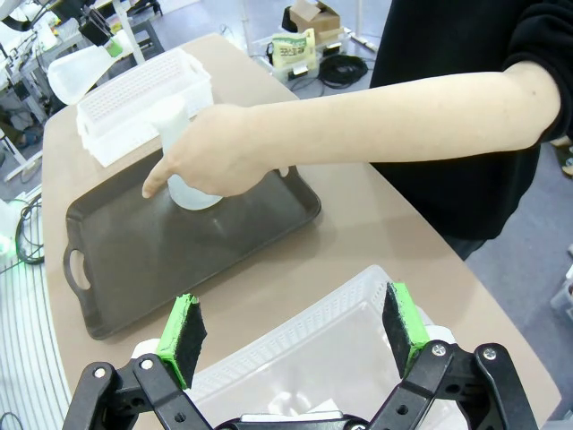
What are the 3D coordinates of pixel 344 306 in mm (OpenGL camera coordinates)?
(68, -104, -378)

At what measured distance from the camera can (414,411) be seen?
0.069 m

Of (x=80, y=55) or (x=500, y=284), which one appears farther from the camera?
(x=500, y=284)

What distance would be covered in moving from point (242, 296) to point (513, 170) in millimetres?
421

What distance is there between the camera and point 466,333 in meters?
0.361

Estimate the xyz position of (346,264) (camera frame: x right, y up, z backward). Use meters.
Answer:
(0.080, -0.060, -0.433)

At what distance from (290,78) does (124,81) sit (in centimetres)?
152.8

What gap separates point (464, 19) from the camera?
0.967ft

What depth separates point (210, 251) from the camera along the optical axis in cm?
45.9

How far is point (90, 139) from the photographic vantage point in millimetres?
577

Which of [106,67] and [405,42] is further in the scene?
[106,67]

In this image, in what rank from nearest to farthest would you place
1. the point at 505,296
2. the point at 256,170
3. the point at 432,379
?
1. the point at 432,379
2. the point at 256,170
3. the point at 505,296

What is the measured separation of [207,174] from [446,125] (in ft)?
0.728

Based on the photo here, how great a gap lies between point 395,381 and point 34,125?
3264 millimetres

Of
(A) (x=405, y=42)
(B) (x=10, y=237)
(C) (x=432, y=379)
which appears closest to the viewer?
(C) (x=432, y=379)

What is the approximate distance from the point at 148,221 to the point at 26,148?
9.086 feet

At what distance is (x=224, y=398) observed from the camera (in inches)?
13.86

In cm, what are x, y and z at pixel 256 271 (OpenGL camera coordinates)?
(-4.3, -7.0, -44.1)

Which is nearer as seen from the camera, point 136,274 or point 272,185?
point 136,274

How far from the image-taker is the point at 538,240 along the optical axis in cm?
130.7

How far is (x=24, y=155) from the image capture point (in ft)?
6.953

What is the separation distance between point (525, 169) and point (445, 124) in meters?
0.260

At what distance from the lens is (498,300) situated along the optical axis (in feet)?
3.914
